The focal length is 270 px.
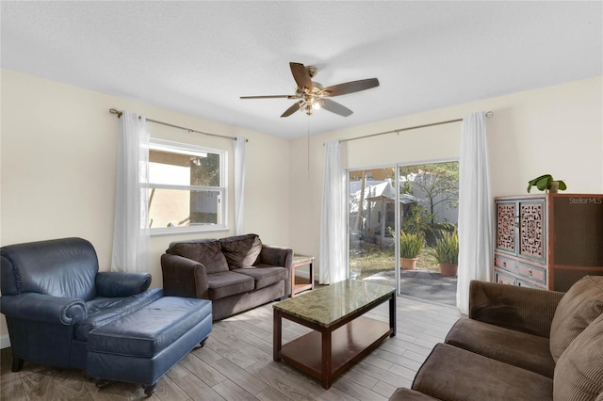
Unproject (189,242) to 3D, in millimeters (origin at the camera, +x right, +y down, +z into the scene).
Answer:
(-1465, 550, 3541)

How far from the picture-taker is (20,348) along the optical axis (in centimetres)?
210

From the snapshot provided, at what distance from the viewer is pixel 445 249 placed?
3.77m

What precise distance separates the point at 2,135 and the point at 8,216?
76 centimetres

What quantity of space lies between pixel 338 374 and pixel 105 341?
1.70 m

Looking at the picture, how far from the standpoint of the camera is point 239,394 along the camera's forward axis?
1.90 metres

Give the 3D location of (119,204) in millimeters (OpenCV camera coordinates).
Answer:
(-2147, 50, 3178)

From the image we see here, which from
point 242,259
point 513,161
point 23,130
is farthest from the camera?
point 242,259

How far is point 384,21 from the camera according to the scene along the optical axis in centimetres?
192

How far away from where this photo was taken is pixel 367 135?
14.1 feet

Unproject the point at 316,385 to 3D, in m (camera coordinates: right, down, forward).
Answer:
(0.11, 1.38, 2.00)

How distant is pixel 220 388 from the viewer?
1.97 m

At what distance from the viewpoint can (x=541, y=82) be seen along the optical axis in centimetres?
284

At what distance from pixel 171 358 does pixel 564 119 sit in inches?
171

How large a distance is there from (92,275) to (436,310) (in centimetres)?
395

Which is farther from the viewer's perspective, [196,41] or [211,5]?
[196,41]

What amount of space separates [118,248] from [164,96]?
188cm

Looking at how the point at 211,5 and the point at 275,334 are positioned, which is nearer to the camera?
the point at 211,5

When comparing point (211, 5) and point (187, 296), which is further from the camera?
point (187, 296)

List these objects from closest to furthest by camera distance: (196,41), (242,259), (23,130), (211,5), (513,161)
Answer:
(211,5) < (196,41) < (23,130) < (513,161) < (242,259)

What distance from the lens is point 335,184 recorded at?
4.50m

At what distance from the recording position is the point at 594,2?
68.0 inches

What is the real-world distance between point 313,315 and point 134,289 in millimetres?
1805
